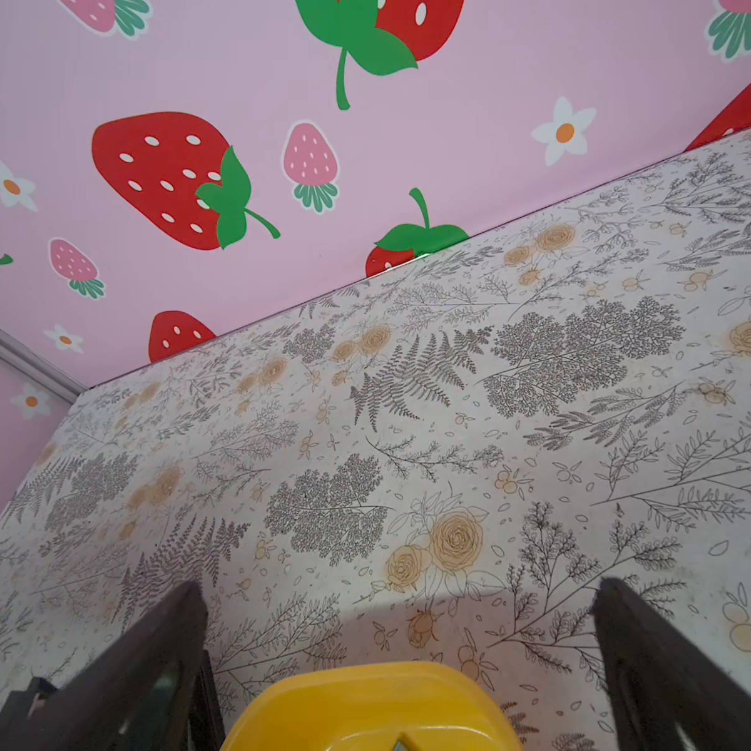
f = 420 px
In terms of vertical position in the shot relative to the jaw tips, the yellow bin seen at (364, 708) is further down.
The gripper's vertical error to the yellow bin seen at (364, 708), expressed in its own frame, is 17.6 cm down.
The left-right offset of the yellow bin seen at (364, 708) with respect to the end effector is 1.9 cm left.
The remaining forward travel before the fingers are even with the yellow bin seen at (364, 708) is 6.7 cm.
